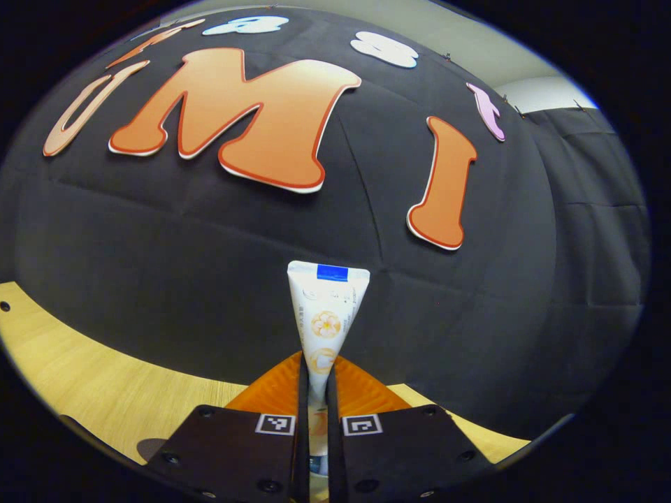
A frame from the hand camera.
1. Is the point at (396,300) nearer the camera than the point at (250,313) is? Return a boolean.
false
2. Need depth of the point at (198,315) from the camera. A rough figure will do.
289 mm
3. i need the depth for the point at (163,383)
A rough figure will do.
245 mm
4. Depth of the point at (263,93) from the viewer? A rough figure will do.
270 mm
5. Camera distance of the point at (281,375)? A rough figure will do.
98 mm
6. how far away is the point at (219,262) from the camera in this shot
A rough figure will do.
292 mm
